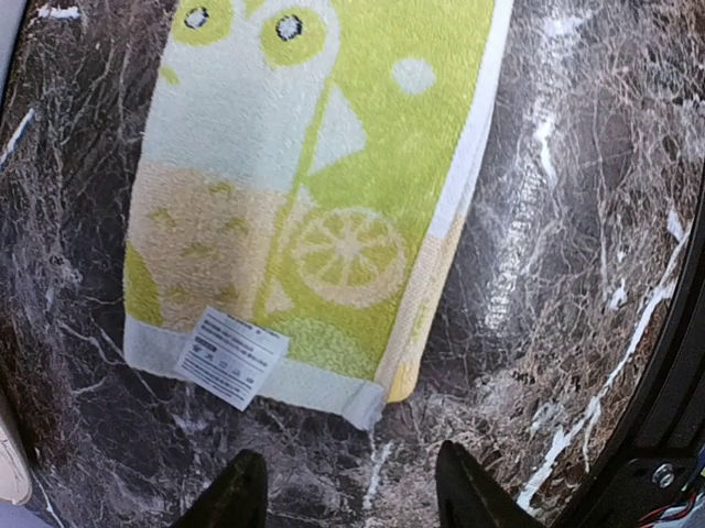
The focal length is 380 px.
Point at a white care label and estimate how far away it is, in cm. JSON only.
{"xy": [231, 354], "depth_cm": 12.7}
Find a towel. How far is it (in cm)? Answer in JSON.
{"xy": [314, 142], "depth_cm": 11.9}
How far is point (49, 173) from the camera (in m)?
0.14
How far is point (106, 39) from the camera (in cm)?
12.7
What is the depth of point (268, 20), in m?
0.11
